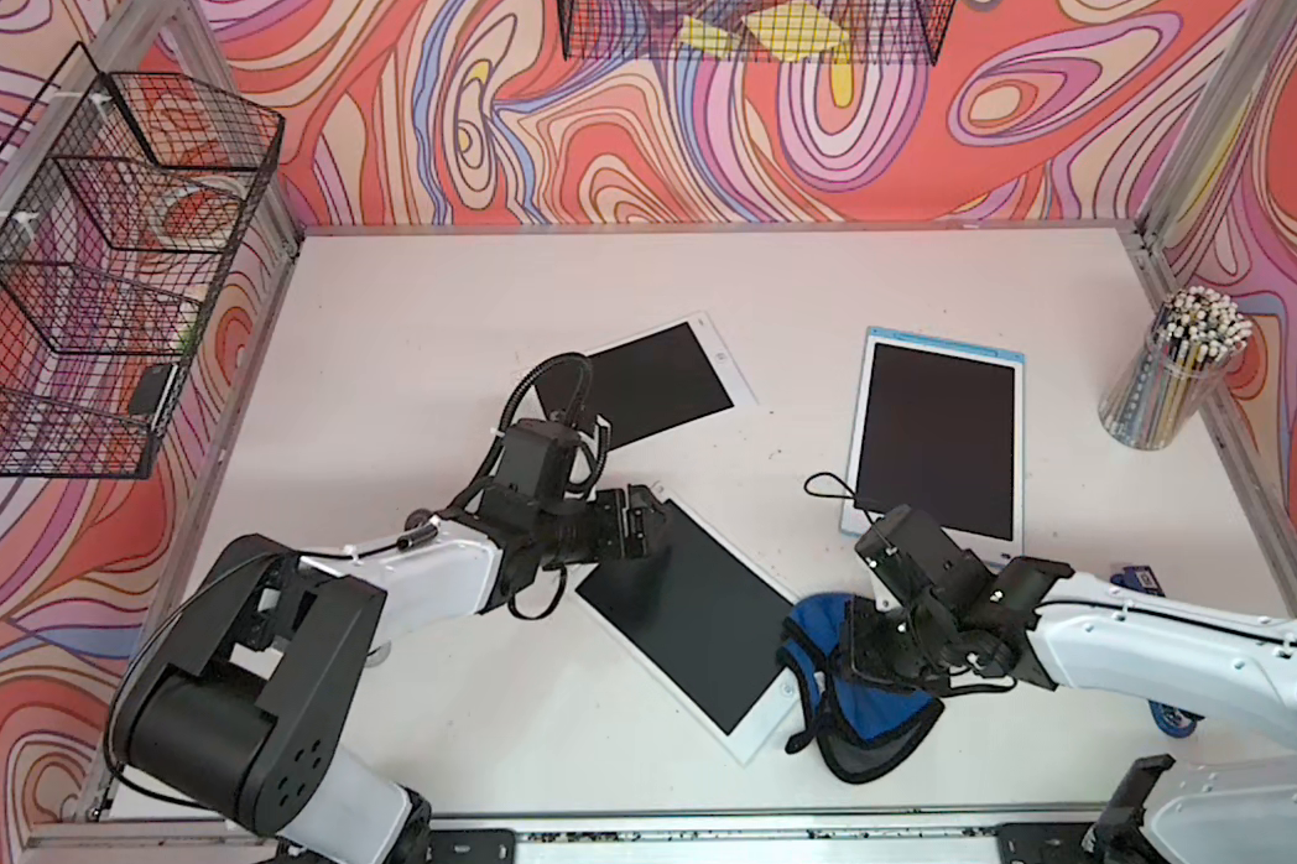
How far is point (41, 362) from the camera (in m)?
0.742
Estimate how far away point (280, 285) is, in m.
1.222
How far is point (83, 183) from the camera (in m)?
0.797
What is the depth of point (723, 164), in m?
1.197
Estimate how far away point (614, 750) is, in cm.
83.0
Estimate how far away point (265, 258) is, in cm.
122.7
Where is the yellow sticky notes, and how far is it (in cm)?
(788, 27), 92.3 cm
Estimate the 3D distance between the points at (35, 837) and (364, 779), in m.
0.418
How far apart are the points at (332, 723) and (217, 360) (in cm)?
73.9
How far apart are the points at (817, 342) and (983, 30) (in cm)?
40.7
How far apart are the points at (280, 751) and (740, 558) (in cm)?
55.6
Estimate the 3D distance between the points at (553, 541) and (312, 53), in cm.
65.8
